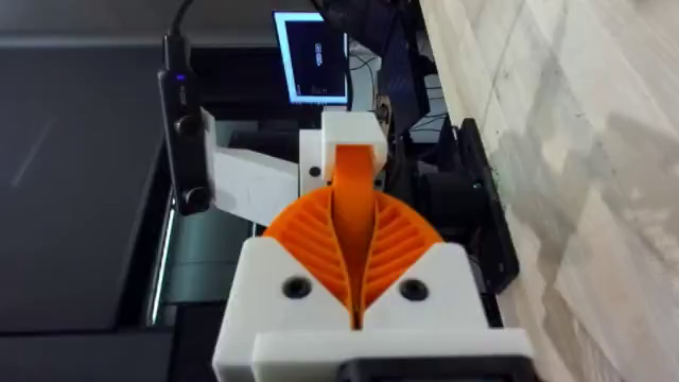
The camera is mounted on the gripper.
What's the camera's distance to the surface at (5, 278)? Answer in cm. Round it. 209 cm
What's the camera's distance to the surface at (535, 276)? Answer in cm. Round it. 33 cm
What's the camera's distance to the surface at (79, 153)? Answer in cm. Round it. 243 cm
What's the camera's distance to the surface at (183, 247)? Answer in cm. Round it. 398 cm
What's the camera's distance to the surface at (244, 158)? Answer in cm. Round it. 31 cm
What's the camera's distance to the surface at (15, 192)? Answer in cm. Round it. 230 cm
